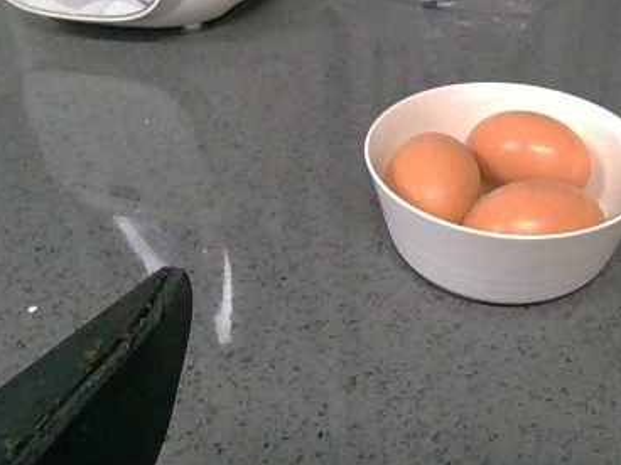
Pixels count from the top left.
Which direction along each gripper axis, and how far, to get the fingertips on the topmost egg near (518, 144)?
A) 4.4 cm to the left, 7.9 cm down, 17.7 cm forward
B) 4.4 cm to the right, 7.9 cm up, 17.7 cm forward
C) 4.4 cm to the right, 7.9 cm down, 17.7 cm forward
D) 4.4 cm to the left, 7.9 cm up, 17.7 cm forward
C
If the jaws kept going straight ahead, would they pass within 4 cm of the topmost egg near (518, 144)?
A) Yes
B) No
B
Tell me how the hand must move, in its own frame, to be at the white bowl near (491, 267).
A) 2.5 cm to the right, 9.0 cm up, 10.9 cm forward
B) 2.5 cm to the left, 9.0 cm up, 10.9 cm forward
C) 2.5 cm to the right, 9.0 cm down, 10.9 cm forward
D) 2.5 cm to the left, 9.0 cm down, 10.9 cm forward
C
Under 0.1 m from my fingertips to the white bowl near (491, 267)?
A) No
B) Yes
A
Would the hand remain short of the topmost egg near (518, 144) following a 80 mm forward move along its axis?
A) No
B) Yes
B
